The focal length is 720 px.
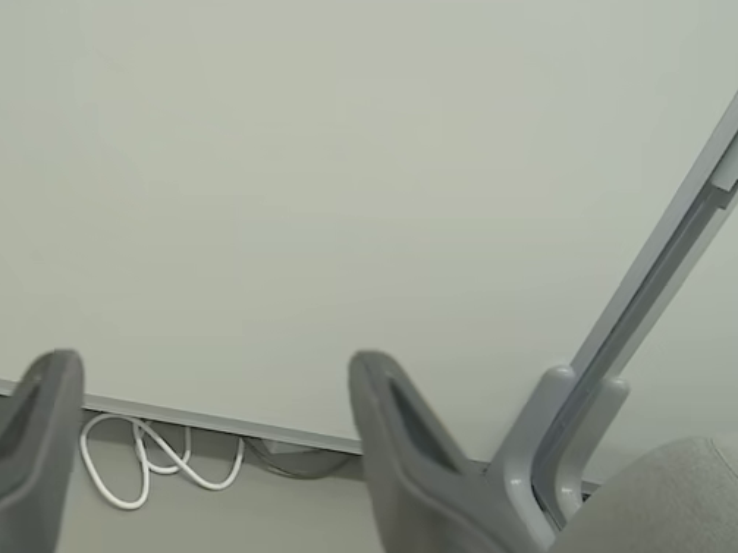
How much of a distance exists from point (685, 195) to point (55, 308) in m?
0.685

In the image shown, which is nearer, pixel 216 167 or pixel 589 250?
pixel 216 167

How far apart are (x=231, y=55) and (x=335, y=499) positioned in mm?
554

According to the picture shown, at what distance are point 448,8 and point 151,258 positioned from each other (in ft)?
1.197

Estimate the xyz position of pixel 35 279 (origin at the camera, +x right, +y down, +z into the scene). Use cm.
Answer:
(-33.7, 0.2, 68.8)

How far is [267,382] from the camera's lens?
2.692 feet

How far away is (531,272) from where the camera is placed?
840mm

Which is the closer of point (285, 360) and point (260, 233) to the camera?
point (260, 233)

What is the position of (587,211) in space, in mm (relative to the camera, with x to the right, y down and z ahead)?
(229, -67, 821)

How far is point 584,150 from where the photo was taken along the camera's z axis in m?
0.783

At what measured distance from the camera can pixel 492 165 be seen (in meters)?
0.763

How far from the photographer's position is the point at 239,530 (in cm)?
78.9

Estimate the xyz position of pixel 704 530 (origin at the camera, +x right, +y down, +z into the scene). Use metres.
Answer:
(0.255, 0.196, 0.583)

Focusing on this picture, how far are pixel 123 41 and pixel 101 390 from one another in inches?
14.85

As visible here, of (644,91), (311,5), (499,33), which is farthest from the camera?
(644,91)

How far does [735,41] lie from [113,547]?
2.616 ft

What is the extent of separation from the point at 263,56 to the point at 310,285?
0.243 metres

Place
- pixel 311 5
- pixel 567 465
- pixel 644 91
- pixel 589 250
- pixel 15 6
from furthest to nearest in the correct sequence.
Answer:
pixel 567 465
pixel 589 250
pixel 644 91
pixel 311 5
pixel 15 6

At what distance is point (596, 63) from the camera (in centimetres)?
74.2

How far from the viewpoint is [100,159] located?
653 mm

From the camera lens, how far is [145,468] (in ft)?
2.643

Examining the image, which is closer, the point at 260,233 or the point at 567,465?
the point at 260,233

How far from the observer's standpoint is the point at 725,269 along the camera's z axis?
90.1 cm
